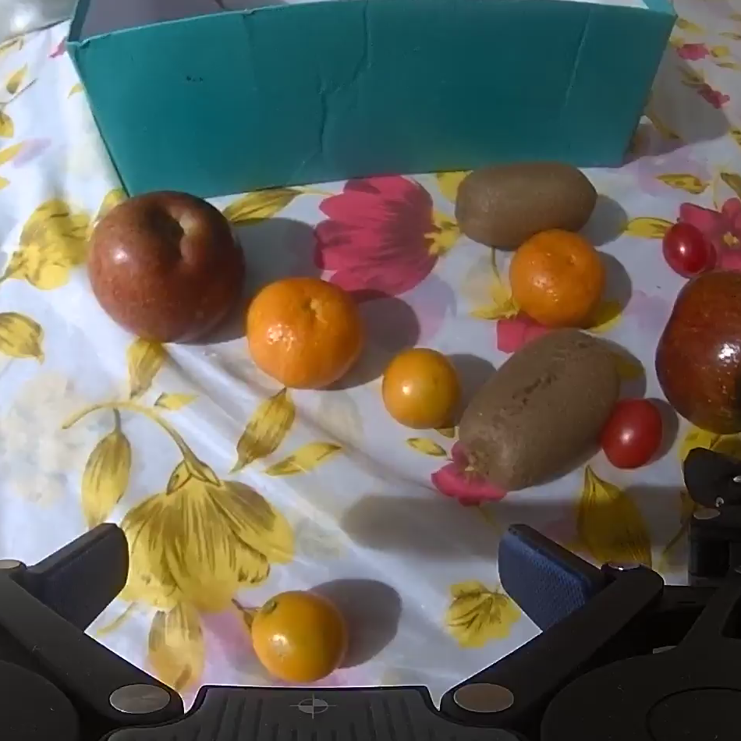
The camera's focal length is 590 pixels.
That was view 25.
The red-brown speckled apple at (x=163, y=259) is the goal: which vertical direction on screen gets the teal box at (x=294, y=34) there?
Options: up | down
down
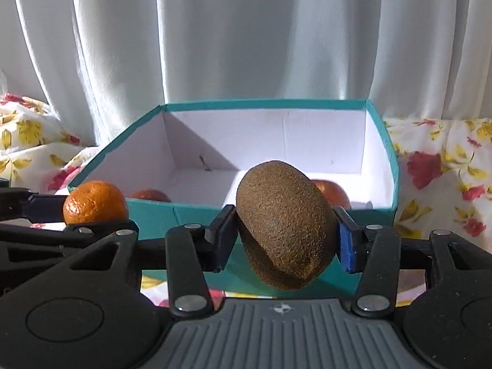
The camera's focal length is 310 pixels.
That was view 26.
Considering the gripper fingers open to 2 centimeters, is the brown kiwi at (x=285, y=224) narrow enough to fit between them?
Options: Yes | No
No
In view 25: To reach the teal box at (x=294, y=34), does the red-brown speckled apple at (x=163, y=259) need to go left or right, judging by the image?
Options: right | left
right
